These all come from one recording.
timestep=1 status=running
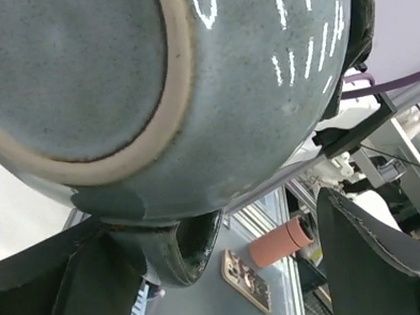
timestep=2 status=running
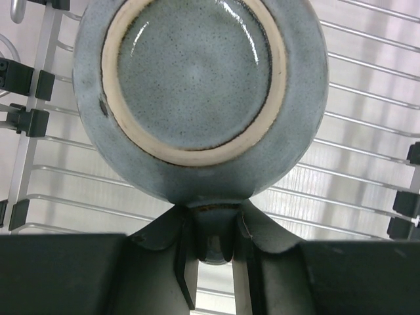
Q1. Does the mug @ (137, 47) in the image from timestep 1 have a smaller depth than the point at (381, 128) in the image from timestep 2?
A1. Yes

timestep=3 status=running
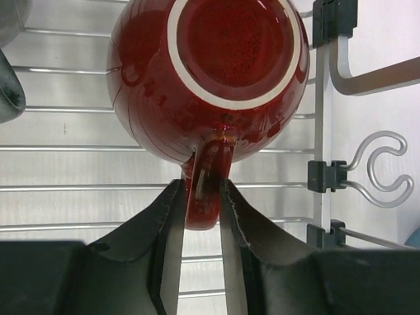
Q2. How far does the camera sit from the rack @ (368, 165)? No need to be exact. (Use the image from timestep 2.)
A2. Approximately 26 cm

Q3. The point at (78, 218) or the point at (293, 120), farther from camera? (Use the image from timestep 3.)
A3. The point at (293, 120)

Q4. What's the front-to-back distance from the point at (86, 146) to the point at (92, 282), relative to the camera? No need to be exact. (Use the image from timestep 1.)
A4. Approximately 2 cm

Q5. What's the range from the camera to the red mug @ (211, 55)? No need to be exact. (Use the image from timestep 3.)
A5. Approximately 13 cm

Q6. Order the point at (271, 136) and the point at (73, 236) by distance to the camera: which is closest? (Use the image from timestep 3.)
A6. The point at (271, 136)

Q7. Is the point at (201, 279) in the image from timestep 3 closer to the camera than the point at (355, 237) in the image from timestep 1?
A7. No

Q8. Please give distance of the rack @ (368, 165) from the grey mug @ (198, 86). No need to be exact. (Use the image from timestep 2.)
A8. Approximately 25 cm

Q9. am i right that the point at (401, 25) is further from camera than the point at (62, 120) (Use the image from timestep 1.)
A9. Yes

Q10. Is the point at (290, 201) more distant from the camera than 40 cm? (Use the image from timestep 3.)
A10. No

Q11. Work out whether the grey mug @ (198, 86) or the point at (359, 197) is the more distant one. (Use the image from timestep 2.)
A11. The point at (359, 197)

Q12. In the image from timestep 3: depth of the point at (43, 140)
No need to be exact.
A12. Approximately 22 cm

